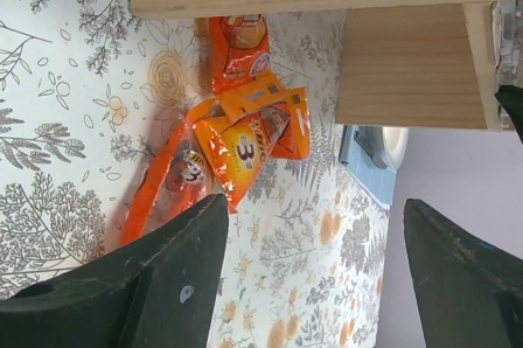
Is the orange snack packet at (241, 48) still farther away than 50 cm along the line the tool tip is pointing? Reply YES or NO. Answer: NO.
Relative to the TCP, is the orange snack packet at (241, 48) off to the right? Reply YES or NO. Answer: NO.
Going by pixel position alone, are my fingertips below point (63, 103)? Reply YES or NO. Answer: YES.
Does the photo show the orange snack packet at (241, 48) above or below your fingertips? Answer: Above.
